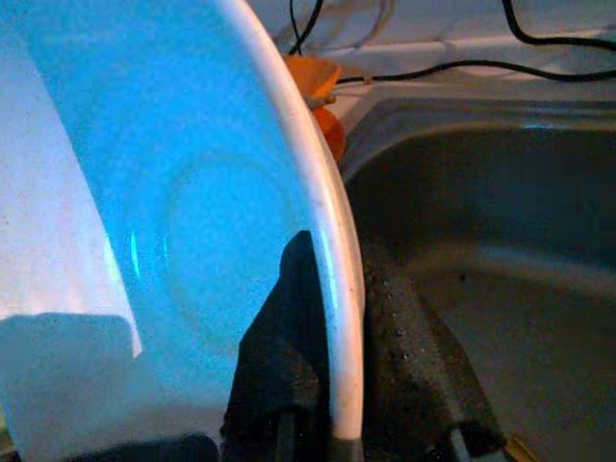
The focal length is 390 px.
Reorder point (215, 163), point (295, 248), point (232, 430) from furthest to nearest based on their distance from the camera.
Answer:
point (215, 163) → point (295, 248) → point (232, 430)

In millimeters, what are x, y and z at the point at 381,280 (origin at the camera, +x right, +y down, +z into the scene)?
(15, 11, 70)

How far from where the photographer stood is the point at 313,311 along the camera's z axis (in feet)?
0.218

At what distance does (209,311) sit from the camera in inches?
5.71

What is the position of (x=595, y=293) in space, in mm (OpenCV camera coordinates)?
(292, 72, 377)

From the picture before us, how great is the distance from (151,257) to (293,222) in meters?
0.075

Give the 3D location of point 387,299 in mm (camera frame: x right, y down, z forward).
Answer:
(15, 14, 67)

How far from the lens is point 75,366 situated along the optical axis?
0.153 m

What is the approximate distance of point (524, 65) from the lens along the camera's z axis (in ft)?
1.242

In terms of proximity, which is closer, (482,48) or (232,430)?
(232,430)

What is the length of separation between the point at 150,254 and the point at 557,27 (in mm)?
398

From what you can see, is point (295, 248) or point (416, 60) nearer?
point (295, 248)

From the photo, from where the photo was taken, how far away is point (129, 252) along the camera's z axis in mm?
157

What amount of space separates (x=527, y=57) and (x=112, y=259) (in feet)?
1.333

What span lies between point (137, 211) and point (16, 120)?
0.051 meters

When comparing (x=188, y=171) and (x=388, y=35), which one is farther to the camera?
(x=388, y=35)

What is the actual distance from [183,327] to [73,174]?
0.072 meters

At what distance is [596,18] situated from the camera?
0.330 meters

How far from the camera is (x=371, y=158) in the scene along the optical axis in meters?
0.368

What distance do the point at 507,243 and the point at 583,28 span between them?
20.8 cm

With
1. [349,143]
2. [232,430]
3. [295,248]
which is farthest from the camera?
[349,143]

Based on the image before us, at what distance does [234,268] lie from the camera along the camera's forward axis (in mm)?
133

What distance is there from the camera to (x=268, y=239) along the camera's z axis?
12.1 centimetres
